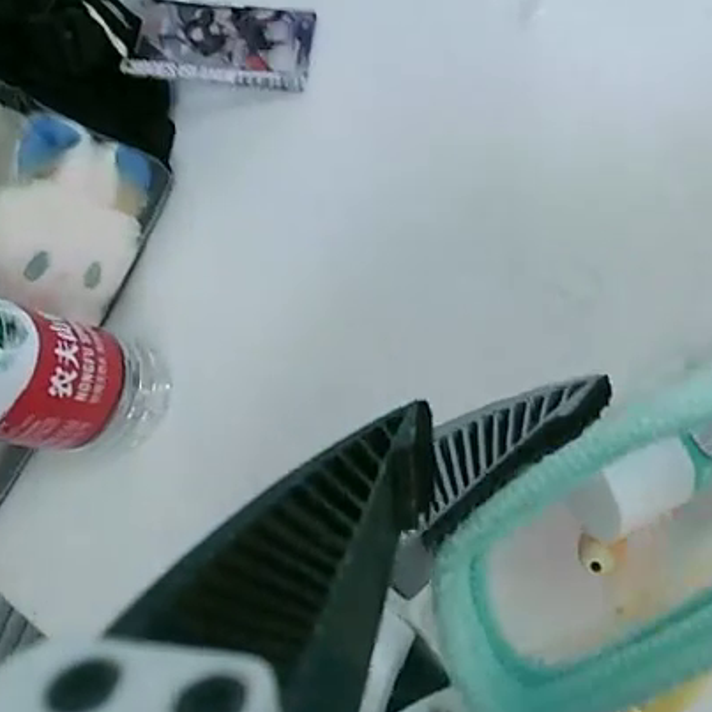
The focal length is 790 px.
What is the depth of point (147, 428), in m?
0.407
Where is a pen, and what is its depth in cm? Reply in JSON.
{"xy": [670, 474], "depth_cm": 16.9}
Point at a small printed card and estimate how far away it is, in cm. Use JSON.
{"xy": [219, 45], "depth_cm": 43.7}
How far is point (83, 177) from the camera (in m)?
0.403
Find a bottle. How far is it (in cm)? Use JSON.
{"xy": [18, 378], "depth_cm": 33.3}
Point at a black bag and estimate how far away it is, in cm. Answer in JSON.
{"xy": [18, 6], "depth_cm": 38.4}
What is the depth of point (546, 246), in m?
0.346
